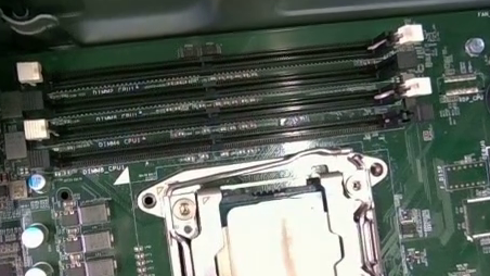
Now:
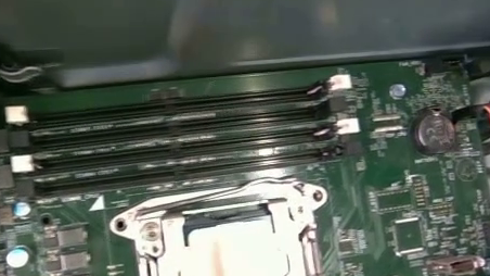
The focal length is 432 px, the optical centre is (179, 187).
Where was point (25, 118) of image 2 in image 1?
[39, 77]
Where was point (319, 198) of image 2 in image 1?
[378, 172]
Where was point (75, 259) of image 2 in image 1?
[97, 239]
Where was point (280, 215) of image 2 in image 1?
[333, 192]
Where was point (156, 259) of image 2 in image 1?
[190, 240]
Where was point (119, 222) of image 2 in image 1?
[147, 197]
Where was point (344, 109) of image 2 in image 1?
[411, 67]
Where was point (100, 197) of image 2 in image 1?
[125, 169]
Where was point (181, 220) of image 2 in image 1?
[218, 196]
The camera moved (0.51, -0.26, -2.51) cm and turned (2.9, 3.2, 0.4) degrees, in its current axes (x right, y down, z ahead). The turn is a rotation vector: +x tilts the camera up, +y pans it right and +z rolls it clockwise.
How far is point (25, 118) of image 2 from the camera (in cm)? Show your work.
In image 1: (39, 77)
Lens distortion: small
With the camera's turn undone = (39, 77) rotated by (-2.9, -3.2, -0.4) degrees = (13, 99)
Shift in y = 99 - 118 = -19 px
Pixels from centre = 99 - 187 = -88 px
Depth = (focal length × move down - pixels from centre × move ahead) / shift = (432 × (-0.26) - (-88) × (-2.51)) / (-19) = (-112.32 - 220.88) / (-19) = -333.2 / (-19) = 17.5 cm
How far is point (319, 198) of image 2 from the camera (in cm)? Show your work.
In image 1: (378, 172)
Lens distortion: small
With the camera's turn undone = (378, 172) rotated by (-2.9, -3.2, -0.4) degrees = (349, 193)
Shift in x = 349 - 319 = 30 px
Pixels from centre = 349 - 179 = 170 px
Depth = (focal length × move right - pixels from centre × move ahead) / shift = (432 × 0.51 - 170 × (-2.51)) / 30 = (220.32 - (-426.7)) / 30 = 647.02 / 30 = 21.6 cm
